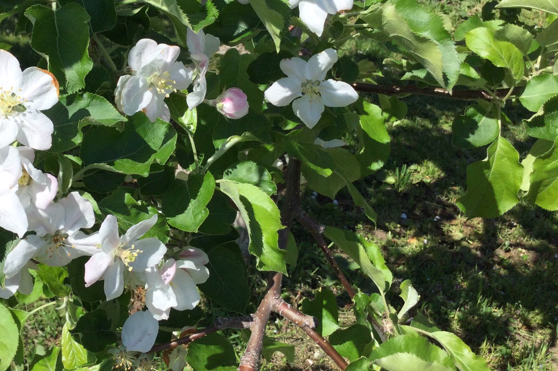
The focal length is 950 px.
What's the spatial distance between the brown woody branch at (x=428, y=91) and the cluster of white blossoms at (x=31, y=193)?
(A) 27.1 cm
(B) 19.0 cm
A
Who is nearer to the camera, the cluster of white blossoms at (x=31, y=193) or the brown woody branch at (x=428, y=91)?
(A) the brown woody branch
(B) the cluster of white blossoms
B
